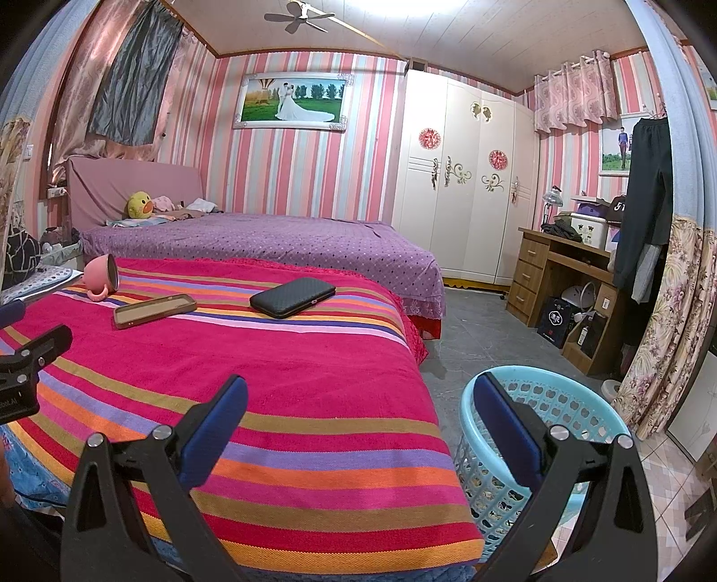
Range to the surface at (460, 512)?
The depth is 0.15 m.
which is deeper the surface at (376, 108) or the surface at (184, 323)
The surface at (376, 108), I'd say.
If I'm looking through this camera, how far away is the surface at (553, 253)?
Roughly 1.64 m from the viewpoint.
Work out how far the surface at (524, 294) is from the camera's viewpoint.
Estimated at 1.99 m.
